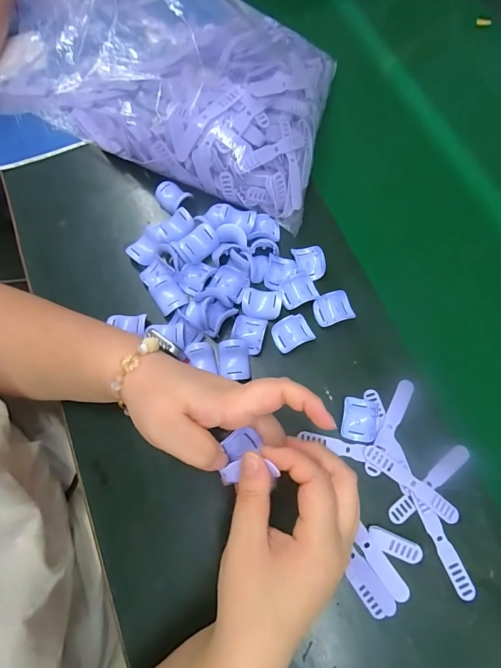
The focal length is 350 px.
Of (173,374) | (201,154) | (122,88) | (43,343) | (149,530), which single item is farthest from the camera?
(122,88)

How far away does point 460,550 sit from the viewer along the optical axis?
0.296 metres

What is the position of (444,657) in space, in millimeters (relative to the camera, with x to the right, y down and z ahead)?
(155, 257, 278)

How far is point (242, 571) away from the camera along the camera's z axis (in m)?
0.202

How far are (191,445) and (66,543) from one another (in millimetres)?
160

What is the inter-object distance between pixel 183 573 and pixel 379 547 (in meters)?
0.164

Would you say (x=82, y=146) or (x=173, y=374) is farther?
(x=82, y=146)

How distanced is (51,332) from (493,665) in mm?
438

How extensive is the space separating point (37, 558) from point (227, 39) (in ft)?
1.806

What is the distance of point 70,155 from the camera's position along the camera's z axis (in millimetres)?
427

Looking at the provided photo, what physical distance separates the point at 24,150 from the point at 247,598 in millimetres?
509

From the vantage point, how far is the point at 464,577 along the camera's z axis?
28.7 centimetres

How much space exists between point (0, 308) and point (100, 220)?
153 millimetres

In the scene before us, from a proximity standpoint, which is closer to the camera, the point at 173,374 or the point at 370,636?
the point at 173,374

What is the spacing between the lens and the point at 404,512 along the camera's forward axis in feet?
0.991

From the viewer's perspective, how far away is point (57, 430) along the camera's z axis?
1.198ft

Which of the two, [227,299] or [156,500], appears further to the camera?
[227,299]

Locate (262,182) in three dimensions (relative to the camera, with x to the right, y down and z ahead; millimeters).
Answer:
(13, -156, 360)

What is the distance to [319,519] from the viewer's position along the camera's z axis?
0.203m

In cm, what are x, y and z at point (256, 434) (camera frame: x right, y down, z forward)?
(0.4, 7.1, 24.8)

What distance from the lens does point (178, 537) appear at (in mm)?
301

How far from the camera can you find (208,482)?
0.314 meters

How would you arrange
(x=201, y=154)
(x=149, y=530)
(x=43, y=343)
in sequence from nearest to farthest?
(x=43, y=343) → (x=149, y=530) → (x=201, y=154)
